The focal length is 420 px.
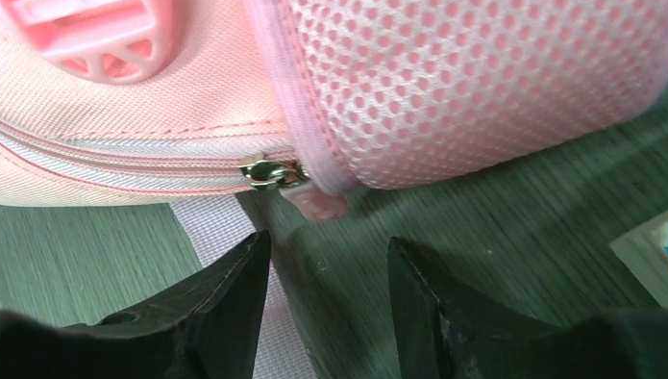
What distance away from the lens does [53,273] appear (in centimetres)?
20.9

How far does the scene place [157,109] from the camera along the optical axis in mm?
98

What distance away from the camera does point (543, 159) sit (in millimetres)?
143

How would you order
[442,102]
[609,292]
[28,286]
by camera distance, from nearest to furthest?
[442,102] < [609,292] < [28,286]

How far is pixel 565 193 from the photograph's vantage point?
13.9 cm

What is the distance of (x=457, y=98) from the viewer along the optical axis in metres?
0.079

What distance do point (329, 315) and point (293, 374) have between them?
0.084 feet

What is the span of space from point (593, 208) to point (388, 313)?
0.078m

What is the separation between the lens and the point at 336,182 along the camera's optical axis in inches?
3.66

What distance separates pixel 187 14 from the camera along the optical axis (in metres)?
0.084

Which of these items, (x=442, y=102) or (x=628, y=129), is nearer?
(x=442, y=102)

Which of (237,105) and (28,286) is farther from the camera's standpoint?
(28,286)

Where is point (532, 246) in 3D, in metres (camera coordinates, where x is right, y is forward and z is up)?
(0.067, 0.140, -0.019)

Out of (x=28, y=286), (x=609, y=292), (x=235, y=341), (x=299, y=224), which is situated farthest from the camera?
(x=28, y=286)

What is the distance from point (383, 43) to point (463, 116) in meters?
0.021

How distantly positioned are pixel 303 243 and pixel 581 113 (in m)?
0.108

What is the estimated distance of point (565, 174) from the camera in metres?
0.140

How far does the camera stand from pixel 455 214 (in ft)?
0.492

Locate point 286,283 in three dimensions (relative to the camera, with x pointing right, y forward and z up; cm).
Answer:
(-1.9, 16.6, -3.8)

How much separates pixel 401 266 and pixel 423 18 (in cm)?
6.8

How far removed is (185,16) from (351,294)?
11.1 centimetres

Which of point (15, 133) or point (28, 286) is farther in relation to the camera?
point (28, 286)

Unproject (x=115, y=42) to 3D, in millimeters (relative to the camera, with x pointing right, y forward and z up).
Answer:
(-43, 81, 29)
